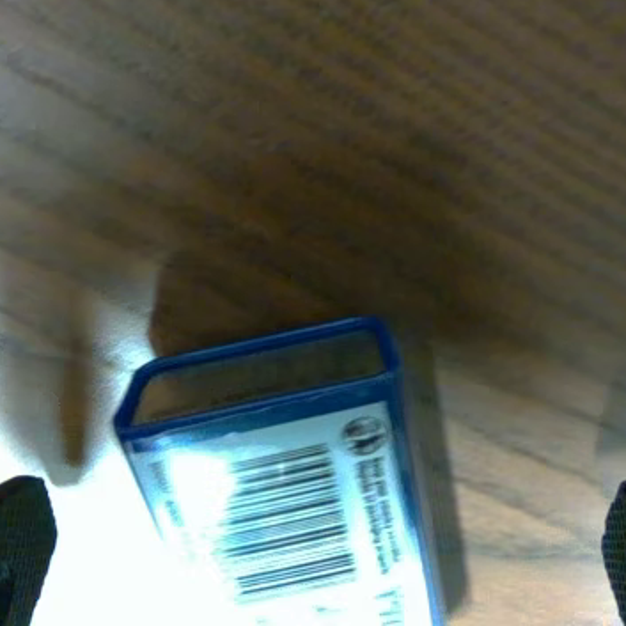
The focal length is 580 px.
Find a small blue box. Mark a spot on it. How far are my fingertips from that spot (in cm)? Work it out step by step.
Where the fingertips would meet: pixel (318, 511), depth ~ 9.5 cm
Small blue box: pixel (261, 428), depth ~ 7.5 cm
Forward = object depth - fingertip depth = 7.5 - 9.5 = -2.0 cm
Right of the fingertips ~ -0.7 cm
Down from the fingertips ~ -1.8 cm
Total distance = sqrt(forward**2 + right**2 + down**2) = sqrt((-2.0)**2 + (-0.7)**2 + (-1.8)**2) = 2.8 cm
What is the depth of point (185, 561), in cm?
8.3
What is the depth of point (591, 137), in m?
0.09
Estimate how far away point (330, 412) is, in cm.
7.5
